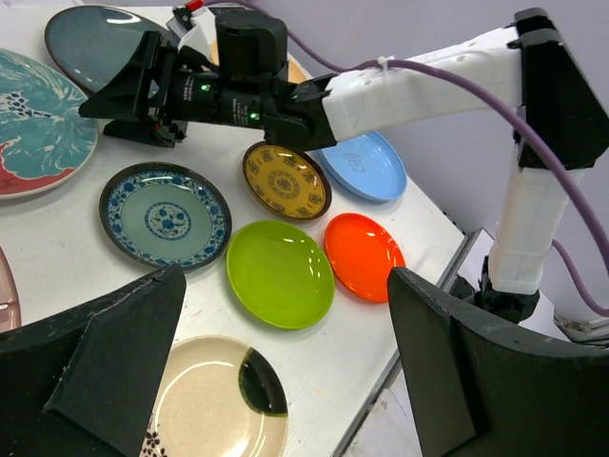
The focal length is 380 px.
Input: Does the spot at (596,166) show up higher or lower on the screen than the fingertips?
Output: Higher
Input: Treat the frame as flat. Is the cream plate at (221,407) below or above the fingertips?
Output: Below
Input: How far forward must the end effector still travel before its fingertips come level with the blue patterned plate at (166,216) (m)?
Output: 0.214 m
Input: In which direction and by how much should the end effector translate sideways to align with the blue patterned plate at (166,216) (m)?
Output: 0.153 m to the left
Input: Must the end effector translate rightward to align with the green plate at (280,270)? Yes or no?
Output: No
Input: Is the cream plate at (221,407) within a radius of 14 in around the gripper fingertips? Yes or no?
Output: Yes
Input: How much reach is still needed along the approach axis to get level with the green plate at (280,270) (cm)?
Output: 18.4 cm
